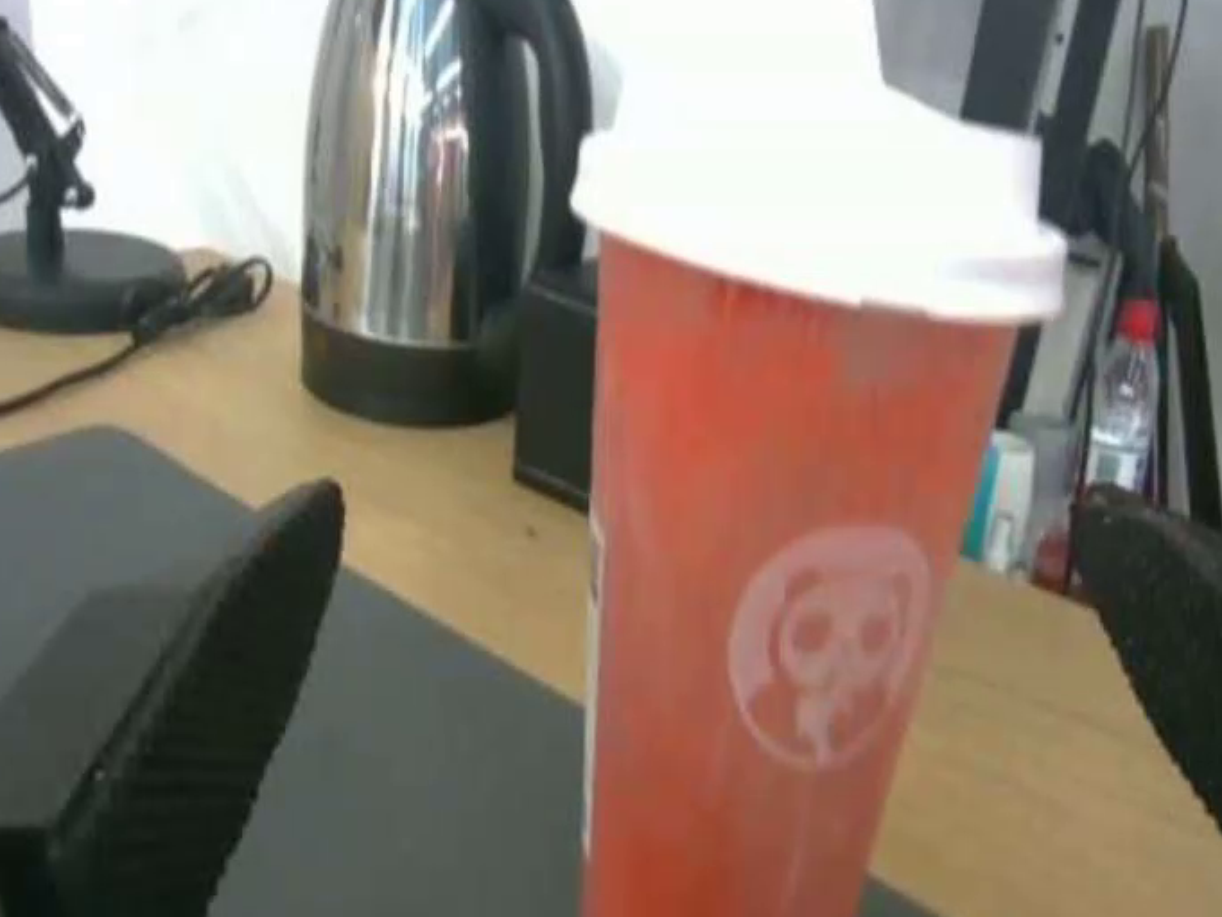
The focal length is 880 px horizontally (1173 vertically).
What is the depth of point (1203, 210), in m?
2.186
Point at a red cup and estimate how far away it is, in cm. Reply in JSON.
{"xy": [788, 442], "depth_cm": 13.4}
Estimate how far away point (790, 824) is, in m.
0.162
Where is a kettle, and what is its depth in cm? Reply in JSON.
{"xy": [417, 259], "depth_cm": 52.7}
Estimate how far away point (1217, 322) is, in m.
2.229
